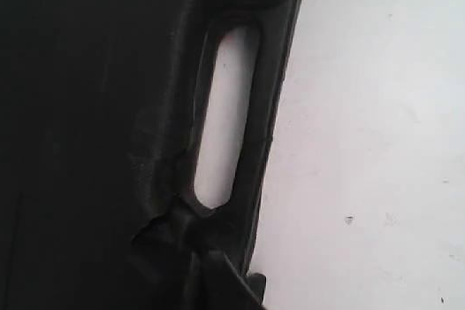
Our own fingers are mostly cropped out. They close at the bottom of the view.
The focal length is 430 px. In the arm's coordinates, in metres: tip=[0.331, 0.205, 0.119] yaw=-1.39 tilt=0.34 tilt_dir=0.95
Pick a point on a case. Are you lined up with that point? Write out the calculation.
Case: pixel (45, 152)
Going straight down, the gripper lands at: (237, 237)
Gap right in the picture ≈ -0.094 m
Gap up in the picture ≈ 0.036 m
Picture right, in the arm's axes = (cos(yaw), sin(yaw)) = (cos(-1.39), sin(-1.39)) = (0.180, -0.984)
Picture up, in the arm's axes = (-sin(yaw), cos(yaw)) = (0.984, 0.180)
Move = gap right × picture right + gap up × picture up = -0.094 × (0.180, -0.984) + 0.036 × (0.984, 0.180) = (0.019, 0.099) m
Goal = tip + move = (0.331, 0.205) + (0.019, 0.099) = (0.350, 0.304) m
Length of the move = √(0.019² + 0.099²) = 0.101 m
Lined up (within 0.02 m)? 0.101 ≥ 0.02, so no
